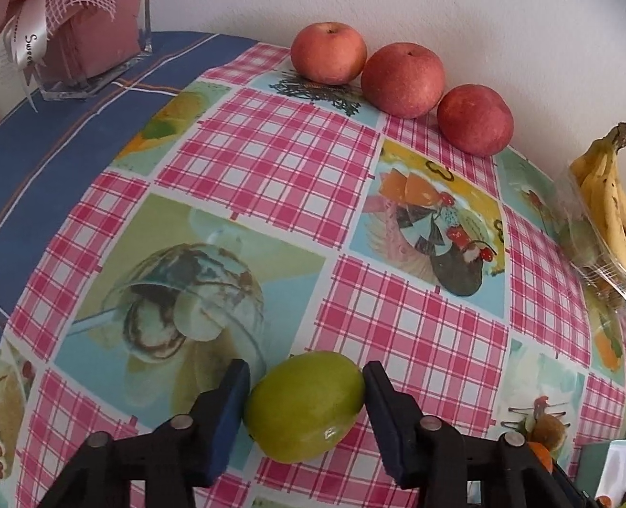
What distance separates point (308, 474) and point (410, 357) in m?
0.078

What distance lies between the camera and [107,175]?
0.158 meters

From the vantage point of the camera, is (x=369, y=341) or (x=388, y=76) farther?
(x=388, y=76)

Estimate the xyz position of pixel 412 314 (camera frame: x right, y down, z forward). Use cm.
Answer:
(5.4, 3.2, 14.9)

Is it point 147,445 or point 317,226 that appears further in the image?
point 317,226

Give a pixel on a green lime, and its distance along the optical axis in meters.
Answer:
(305, 407), 0.089 meters

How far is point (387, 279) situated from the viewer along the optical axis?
15.6 cm

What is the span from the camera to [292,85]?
0.768ft

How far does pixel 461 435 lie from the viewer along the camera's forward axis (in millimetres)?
63

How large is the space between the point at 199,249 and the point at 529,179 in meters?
0.340

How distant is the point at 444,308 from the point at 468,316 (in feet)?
0.059

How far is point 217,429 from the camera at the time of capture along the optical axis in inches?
2.74

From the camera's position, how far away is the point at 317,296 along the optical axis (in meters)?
0.145

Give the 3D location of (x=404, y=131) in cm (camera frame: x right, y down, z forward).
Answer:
(8.1, -11.0, 23.5)

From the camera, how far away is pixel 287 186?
0.564 ft

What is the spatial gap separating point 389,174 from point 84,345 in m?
0.211

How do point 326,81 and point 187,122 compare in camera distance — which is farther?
point 326,81

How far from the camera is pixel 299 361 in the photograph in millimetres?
103
